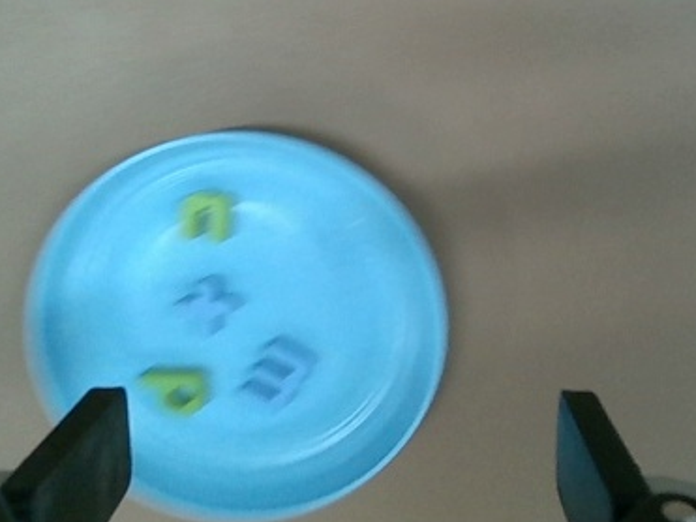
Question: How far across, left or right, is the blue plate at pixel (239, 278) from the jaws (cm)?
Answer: 6.5 cm to the left

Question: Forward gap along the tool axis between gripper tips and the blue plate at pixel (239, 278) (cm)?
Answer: 20.2 cm

